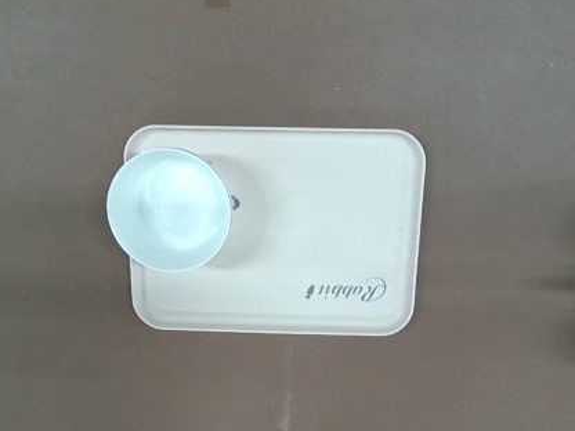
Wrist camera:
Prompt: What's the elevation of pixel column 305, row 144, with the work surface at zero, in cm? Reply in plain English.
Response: Relative to the work surface, the height of pixel column 305, row 144 is 0 centimeters.

